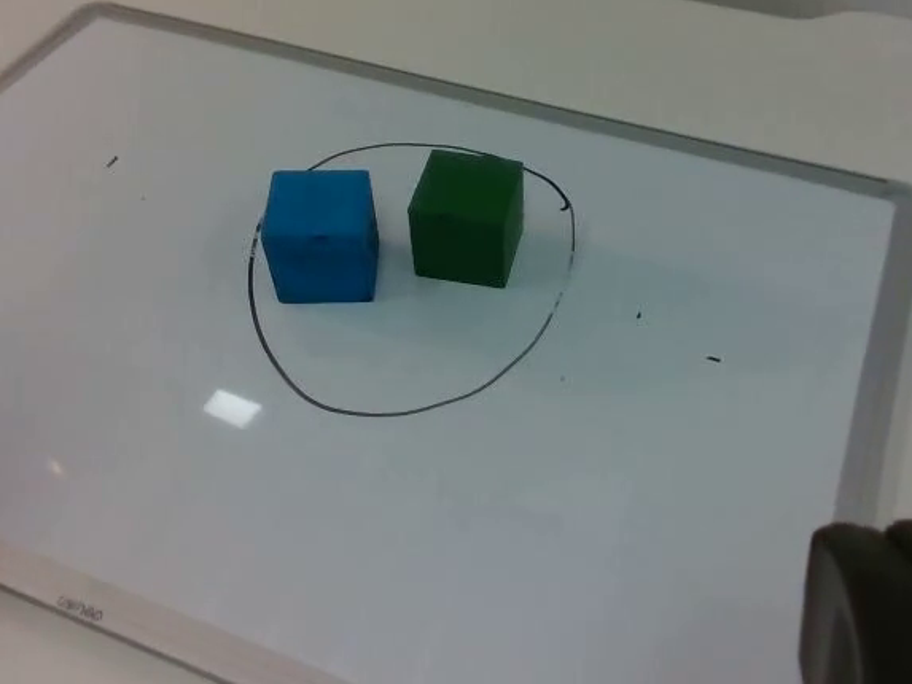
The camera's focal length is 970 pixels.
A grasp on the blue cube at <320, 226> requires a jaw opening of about 2 inches.
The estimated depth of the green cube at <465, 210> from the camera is 19 inches.
